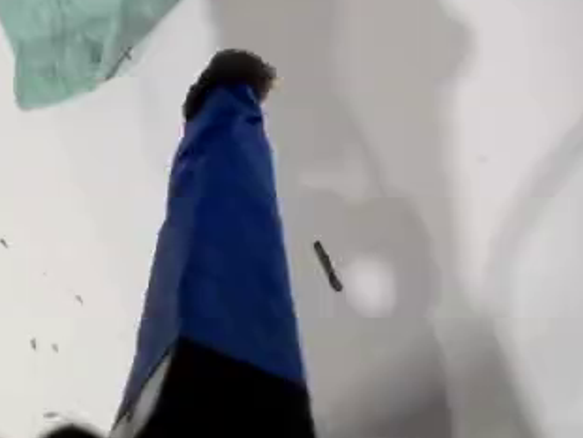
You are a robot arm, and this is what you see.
Estimate the camera's range to the surface at (403, 4). -> The depth is 247 millimetres.
Tell me the distance from the viewpoint to the surface at (42, 403). -> Roughly 337 millimetres from the viewpoint.
Can you tell how far the surface at (439, 363) is from the camera? -> Roughly 272 millimetres.
Measure the straight-line distance from the surface at (179, 68) to the surface at (237, 8). -> My estimate is 27 millimetres.
Give an estimate of the distance between the surface at (439, 363) and the surface at (403, 4). -> About 101 millimetres apart.
